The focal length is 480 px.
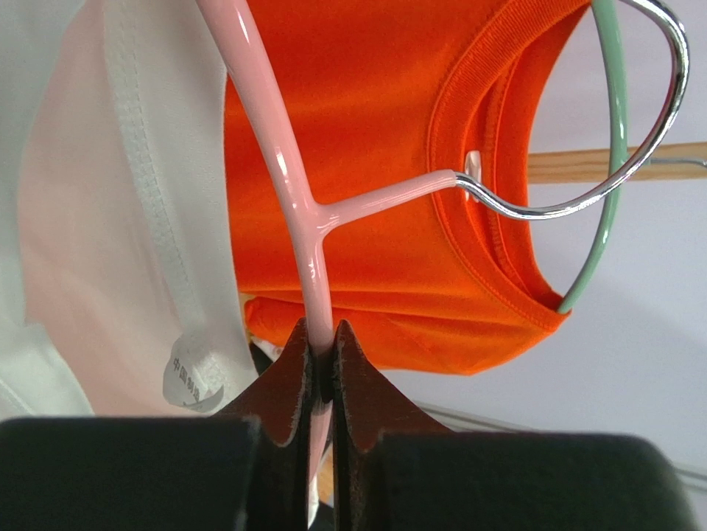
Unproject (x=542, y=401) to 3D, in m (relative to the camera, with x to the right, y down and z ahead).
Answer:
(0.325, 0.235, 0.840)

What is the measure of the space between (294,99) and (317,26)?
43 mm

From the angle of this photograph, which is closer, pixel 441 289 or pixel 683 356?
pixel 441 289

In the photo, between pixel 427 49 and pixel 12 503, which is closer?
pixel 12 503

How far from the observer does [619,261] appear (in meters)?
0.55

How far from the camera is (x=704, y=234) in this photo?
1.598 feet

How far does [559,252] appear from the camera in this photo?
1.879 ft

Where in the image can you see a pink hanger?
[287,177]

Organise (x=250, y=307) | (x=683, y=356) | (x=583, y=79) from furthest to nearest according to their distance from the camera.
1. (x=683, y=356)
2. (x=250, y=307)
3. (x=583, y=79)

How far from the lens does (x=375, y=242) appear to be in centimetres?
34.5

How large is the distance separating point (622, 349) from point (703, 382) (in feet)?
0.35

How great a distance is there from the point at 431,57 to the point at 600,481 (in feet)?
0.80

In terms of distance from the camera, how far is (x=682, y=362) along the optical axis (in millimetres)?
634

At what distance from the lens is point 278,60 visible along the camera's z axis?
0.28 meters

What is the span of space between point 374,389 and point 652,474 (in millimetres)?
62

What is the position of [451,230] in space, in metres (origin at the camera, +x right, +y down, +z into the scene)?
(0.062, -0.022, 0.310)

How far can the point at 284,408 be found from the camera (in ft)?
0.27

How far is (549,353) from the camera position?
727 mm
